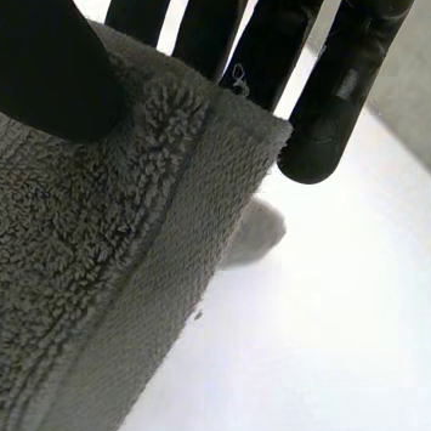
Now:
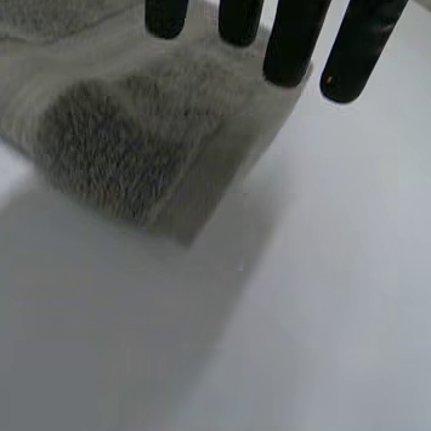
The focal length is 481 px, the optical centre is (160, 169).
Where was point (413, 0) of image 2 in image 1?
[414, 157]
